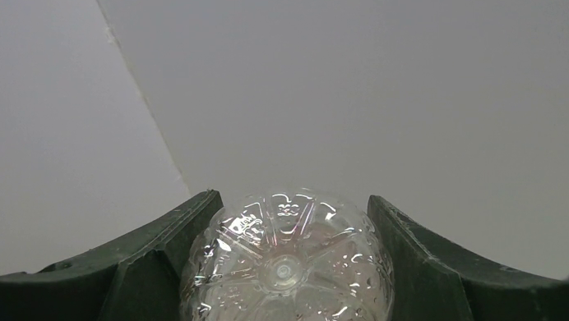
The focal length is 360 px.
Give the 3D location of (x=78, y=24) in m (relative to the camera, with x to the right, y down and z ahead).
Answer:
(-0.190, -0.127, 0.340)

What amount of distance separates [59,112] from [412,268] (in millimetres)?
382

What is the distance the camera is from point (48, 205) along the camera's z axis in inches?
14.92

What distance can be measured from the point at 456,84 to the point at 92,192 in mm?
371

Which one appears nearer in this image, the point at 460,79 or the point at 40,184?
the point at 460,79

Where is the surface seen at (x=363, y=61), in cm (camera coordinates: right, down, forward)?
(6.5, -8.1, 28.9)

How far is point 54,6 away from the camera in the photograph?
329mm

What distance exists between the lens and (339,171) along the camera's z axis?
36.4 cm

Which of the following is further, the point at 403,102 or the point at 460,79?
the point at 403,102

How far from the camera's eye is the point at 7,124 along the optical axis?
0.351 m

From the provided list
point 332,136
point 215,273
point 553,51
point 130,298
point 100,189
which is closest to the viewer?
point 130,298

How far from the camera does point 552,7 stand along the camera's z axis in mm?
223

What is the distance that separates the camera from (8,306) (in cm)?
4.9

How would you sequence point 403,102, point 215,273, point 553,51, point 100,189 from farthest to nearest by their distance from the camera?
1. point 100,189
2. point 403,102
3. point 553,51
4. point 215,273

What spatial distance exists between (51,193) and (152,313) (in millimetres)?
357

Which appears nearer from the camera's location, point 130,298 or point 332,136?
point 130,298

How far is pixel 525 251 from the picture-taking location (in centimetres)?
34.6

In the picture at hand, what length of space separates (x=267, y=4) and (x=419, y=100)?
0.148 meters

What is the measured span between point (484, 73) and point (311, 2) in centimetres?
14.4

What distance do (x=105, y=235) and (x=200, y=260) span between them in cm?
34.0

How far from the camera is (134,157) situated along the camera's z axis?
403mm

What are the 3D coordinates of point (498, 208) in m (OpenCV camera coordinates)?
(0.205, 0.046, 0.327)

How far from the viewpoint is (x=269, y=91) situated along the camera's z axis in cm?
33.5
